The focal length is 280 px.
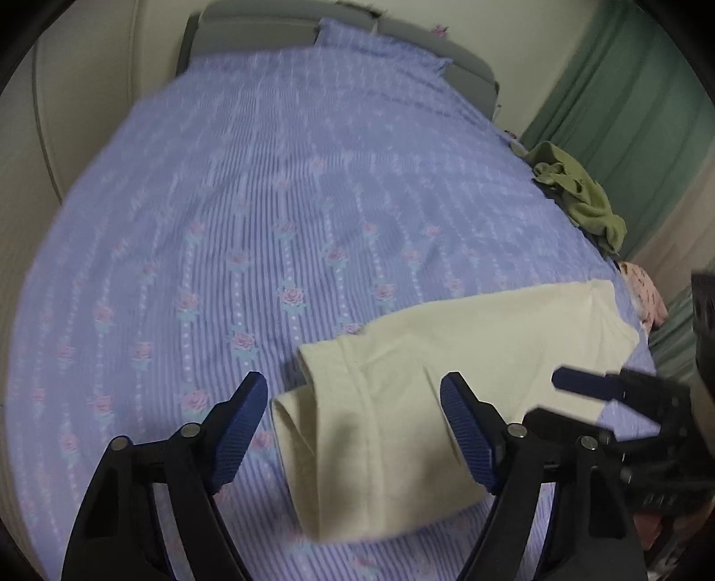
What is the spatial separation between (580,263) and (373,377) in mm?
734

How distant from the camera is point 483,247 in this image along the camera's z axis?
0.400 m

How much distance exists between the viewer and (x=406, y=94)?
81.0 cm

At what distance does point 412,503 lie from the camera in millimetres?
179

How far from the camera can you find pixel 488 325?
311 mm

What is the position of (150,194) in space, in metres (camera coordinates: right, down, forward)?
(-0.275, -0.149, 0.275)

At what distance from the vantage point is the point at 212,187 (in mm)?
305

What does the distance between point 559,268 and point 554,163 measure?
835 millimetres

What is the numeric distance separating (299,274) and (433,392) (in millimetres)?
175

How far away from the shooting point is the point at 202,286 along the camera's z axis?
23.7 centimetres

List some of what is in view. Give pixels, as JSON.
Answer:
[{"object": "green curtain", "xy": [626, 103]}, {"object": "pink cloth", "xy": [644, 291]}, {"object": "green garment", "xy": [581, 196]}]

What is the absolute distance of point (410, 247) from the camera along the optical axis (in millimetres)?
342

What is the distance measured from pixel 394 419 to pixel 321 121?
22.49 inches

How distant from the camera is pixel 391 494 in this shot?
0.587 ft

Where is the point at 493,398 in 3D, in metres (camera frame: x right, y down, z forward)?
(0.153, 0.103, 0.260)

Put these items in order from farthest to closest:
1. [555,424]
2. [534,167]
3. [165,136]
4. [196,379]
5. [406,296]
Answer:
[534,167] → [165,136] → [406,296] → [196,379] → [555,424]

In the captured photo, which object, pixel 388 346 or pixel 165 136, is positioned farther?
pixel 165 136

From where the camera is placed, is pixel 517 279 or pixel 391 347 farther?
pixel 517 279
